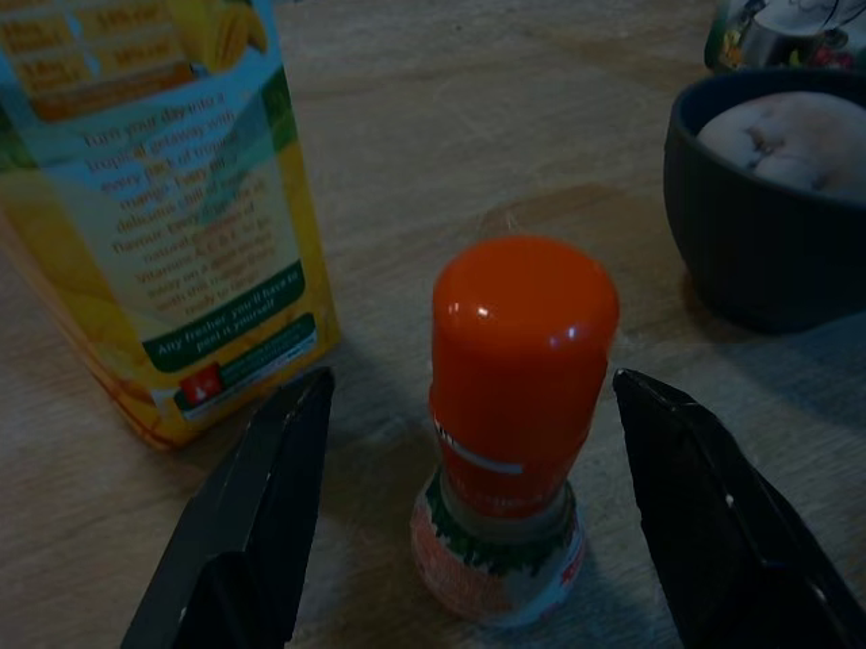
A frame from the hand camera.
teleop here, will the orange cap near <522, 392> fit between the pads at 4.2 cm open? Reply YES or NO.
YES
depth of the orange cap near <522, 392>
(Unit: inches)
3.0 in
